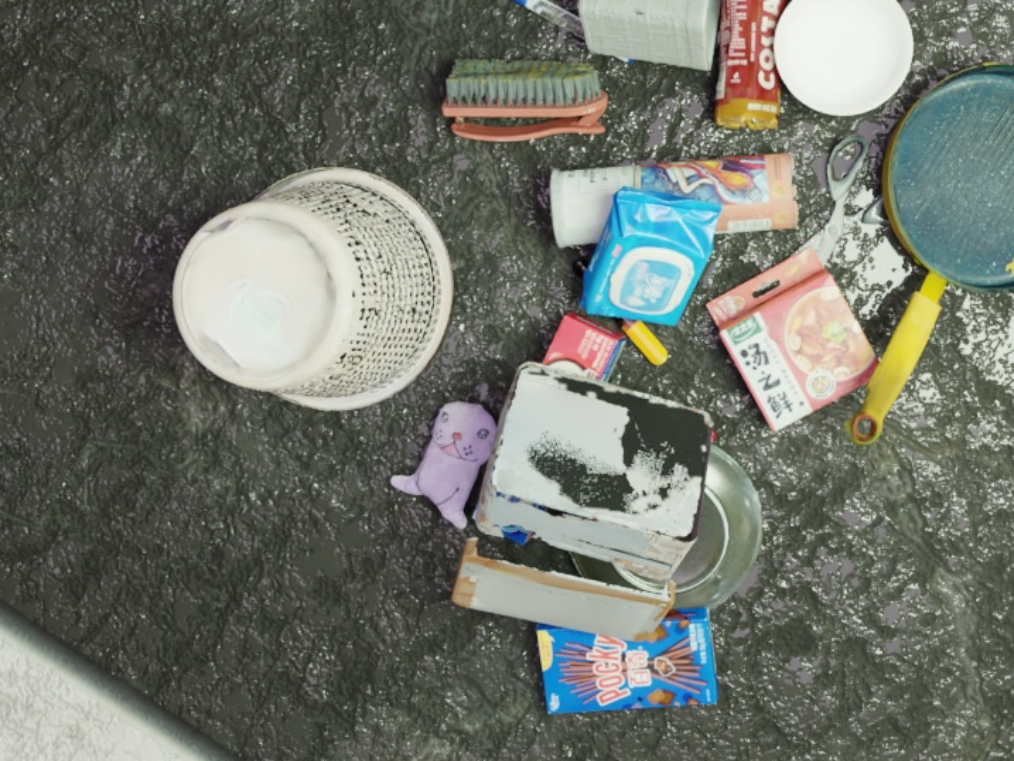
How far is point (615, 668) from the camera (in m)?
1.163
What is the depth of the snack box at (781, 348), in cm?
115.6
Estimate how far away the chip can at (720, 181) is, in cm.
115.4
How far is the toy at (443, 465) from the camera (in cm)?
118.8
